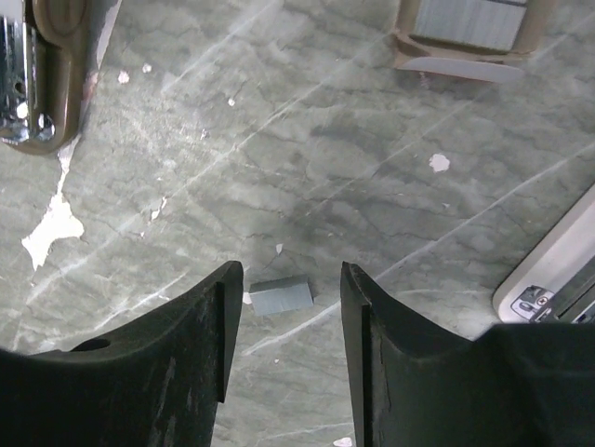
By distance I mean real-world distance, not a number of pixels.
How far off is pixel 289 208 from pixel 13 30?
0.322 ft

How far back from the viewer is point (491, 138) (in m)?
0.139

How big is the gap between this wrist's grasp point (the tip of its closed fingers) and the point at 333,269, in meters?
0.024

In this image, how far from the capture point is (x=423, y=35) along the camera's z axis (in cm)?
12.0

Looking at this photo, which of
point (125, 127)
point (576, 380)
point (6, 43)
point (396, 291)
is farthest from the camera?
point (396, 291)

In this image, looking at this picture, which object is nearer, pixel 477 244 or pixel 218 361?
pixel 218 361

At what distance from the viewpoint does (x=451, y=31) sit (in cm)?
11.9

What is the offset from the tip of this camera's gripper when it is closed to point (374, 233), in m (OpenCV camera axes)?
(0.032, -0.014, 0.009)

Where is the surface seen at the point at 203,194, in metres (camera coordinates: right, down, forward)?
(-0.035, -0.011, 0.152)

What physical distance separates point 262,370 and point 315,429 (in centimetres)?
5.1

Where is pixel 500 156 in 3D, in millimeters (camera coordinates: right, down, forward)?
(73, -24, 142)

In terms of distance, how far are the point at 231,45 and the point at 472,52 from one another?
76mm

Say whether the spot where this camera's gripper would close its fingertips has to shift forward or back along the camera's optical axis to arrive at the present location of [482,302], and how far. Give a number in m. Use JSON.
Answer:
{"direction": "forward", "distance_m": 0.022}

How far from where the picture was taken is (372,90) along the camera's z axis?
0.133 meters

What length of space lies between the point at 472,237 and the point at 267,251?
3.22 inches

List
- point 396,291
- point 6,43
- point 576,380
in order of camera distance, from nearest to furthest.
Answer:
point 576,380 → point 6,43 → point 396,291

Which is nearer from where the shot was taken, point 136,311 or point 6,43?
point 6,43

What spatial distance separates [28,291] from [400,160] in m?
0.165

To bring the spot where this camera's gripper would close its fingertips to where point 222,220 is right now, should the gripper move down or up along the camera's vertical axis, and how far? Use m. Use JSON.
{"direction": "up", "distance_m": 0.019}

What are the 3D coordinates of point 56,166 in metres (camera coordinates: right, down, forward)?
(-0.088, -0.021, 0.149)

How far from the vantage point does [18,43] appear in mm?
113

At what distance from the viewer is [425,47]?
4.85 inches

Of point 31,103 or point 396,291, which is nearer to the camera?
point 31,103

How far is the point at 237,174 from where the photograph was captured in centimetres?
14.8

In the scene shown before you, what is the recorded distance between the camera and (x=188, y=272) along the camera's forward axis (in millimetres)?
169

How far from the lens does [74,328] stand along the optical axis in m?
0.185

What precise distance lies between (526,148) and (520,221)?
29 mm
